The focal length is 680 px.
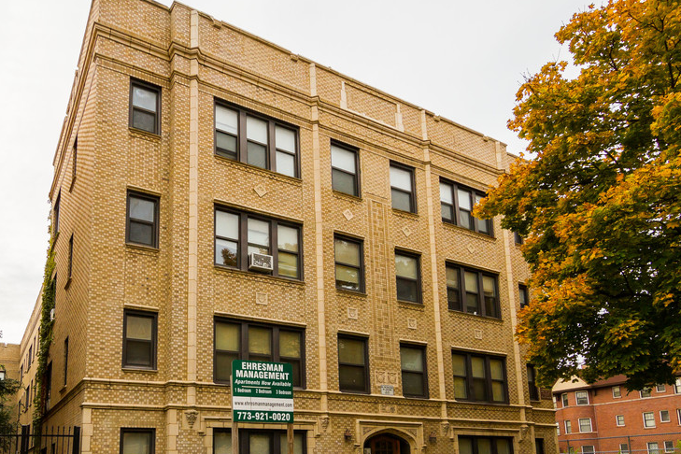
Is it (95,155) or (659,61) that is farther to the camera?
(95,155)

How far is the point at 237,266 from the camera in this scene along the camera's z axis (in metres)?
19.9

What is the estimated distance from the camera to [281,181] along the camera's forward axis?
71.1 ft

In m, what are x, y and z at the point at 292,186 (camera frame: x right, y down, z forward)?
(-1.54, -1.30, 21.89)

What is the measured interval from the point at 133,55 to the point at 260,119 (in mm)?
4455

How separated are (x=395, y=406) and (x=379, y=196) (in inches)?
281

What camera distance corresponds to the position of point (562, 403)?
6469cm

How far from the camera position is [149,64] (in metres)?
19.9

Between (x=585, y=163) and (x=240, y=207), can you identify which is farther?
(x=240, y=207)

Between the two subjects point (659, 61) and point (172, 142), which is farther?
point (172, 142)

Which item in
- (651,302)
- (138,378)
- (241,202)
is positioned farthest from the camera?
(241,202)

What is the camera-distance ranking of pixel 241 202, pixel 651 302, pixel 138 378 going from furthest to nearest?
pixel 241 202, pixel 138 378, pixel 651 302

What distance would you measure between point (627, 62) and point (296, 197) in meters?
10.2

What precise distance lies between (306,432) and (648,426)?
46130 millimetres

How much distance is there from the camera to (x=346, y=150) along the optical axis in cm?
2410

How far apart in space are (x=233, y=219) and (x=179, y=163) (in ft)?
7.55

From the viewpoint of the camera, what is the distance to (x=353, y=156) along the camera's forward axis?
24211 mm

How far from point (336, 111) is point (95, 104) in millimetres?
8529

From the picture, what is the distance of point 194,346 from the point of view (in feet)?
59.2

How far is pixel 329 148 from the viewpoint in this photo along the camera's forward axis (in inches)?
915

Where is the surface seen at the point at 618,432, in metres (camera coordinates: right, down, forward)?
(23.12, 17.12, 59.01)

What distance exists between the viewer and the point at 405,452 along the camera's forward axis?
2239cm

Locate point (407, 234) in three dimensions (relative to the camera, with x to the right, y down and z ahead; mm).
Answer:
(2367, 250, 24666)
